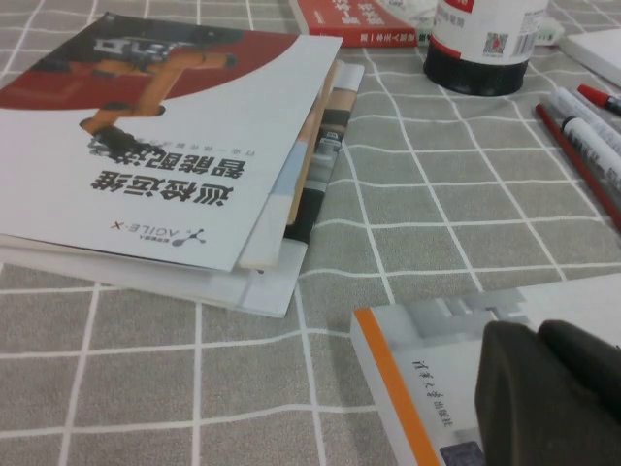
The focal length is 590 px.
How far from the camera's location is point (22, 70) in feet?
1.509

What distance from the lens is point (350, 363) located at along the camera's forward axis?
26.4 cm

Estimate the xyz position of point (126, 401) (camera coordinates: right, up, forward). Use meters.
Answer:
(-0.073, -0.066, 0.244)

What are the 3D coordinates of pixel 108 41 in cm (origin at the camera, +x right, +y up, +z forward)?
(-16.0, 16.4, 48.4)

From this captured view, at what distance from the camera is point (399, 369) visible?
241 mm

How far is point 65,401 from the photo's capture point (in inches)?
9.55

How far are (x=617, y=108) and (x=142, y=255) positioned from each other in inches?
14.89

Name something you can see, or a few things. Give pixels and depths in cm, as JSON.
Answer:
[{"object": "orange-spined book", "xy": [427, 359], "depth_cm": 24.6}, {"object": "pen", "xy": [592, 136], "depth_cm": 40.6}]

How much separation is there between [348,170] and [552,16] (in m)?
0.381

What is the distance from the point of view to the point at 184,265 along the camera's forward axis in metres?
0.281

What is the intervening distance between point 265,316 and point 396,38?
34.6cm

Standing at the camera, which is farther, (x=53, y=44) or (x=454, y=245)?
(x=53, y=44)

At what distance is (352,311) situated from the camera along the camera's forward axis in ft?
0.943

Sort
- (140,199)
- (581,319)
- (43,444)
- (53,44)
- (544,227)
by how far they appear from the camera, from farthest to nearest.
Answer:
1. (53,44)
2. (544,227)
3. (140,199)
4. (581,319)
5. (43,444)

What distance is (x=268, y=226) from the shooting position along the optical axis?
0.303 metres

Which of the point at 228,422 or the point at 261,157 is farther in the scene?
the point at 261,157

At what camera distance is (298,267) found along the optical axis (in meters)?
0.305

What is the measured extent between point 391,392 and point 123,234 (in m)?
0.155
